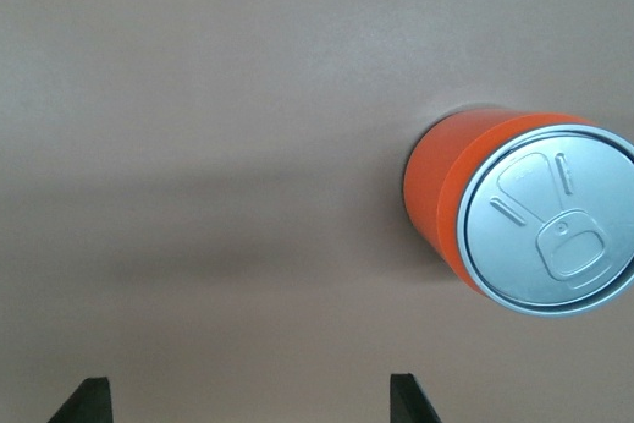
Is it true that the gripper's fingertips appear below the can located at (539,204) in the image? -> yes
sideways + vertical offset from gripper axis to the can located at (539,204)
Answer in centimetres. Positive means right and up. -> [22.3, 3.8]
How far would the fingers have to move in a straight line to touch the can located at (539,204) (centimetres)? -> 31.9
